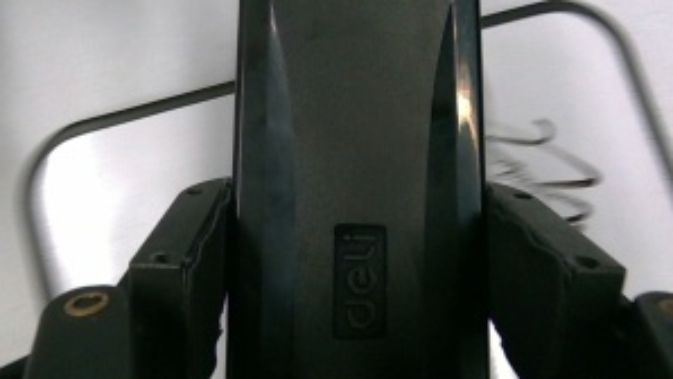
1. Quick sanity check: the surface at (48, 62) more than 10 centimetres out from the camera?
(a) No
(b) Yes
(b) Yes
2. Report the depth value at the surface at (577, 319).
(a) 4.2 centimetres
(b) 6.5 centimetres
(b) 6.5 centimetres
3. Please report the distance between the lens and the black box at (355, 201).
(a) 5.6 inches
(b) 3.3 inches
(b) 3.3 inches
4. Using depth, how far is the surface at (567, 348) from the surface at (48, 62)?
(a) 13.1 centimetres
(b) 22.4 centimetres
(a) 13.1 centimetres
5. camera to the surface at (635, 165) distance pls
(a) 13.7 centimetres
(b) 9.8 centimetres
(a) 13.7 centimetres
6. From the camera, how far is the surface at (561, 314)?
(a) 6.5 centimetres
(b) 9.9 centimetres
(a) 6.5 centimetres
